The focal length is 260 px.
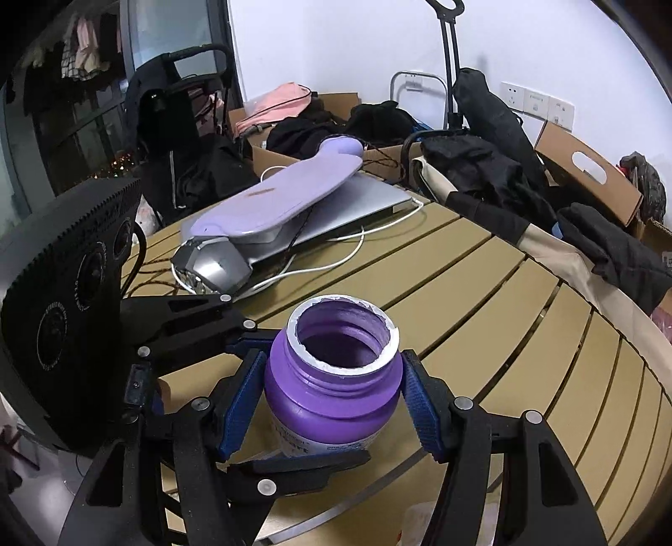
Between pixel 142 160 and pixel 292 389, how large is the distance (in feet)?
3.37

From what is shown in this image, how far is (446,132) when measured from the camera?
0.47 metres

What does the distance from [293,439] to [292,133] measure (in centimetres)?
88.4

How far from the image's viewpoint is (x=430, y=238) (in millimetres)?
309

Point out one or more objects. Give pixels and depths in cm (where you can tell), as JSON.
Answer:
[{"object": "white cable", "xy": [337, 264]}, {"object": "lilac hot-water bottle", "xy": [286, 198]}, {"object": "silver laptop", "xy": [361, 206], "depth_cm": 32.8}]

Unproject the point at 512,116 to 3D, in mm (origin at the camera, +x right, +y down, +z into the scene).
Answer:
(449, -420, 419)

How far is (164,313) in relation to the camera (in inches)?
4.90

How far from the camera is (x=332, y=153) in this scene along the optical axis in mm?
382

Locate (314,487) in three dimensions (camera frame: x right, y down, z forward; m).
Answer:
(-0.007, 0.076, 0.075)

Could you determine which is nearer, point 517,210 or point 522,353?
point 522,353

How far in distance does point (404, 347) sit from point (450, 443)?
14.3 centimetres

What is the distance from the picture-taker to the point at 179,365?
0.360 ft

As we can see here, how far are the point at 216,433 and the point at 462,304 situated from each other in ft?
0.76

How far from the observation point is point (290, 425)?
0.293 feet

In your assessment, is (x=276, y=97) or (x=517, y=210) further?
(x=276, y=97)

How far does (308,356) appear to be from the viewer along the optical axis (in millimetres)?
84

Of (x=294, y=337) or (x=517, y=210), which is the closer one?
(x=294, y=337)

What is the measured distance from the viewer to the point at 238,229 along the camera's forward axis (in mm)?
239
